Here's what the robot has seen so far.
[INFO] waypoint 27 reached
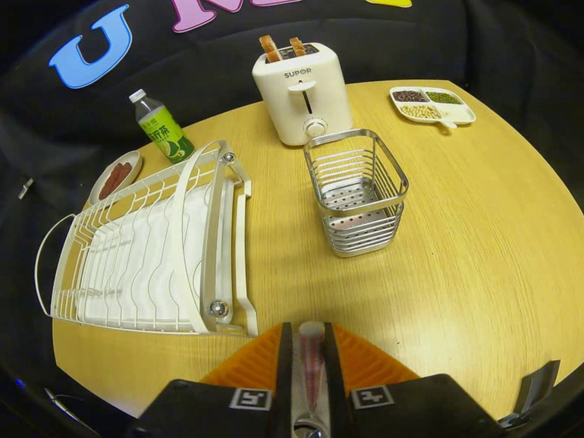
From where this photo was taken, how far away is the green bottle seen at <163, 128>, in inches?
14.8 in
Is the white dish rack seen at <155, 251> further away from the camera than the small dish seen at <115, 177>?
no
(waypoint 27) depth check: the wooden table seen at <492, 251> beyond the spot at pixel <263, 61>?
no
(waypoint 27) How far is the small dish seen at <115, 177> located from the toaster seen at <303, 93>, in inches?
22.1 in
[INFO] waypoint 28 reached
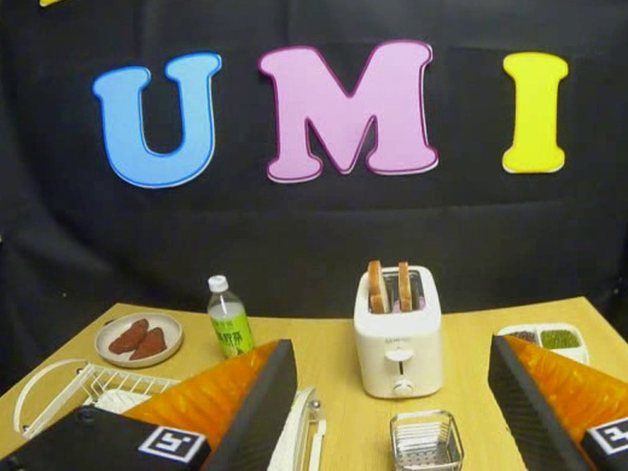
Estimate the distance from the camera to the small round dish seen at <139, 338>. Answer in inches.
30.5 in
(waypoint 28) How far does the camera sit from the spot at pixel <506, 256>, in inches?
33.3 in
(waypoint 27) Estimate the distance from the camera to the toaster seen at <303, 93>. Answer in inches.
11.1 in
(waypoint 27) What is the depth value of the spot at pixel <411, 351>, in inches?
6.6 in
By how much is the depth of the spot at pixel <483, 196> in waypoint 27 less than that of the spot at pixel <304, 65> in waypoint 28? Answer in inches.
19.7 in
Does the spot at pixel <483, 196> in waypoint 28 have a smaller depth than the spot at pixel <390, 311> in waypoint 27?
no
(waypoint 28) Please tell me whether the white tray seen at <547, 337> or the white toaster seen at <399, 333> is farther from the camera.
the white tray
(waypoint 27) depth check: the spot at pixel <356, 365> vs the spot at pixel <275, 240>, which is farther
the spot at pixel <275, 240>
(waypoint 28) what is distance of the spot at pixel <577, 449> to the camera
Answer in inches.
2.5 in
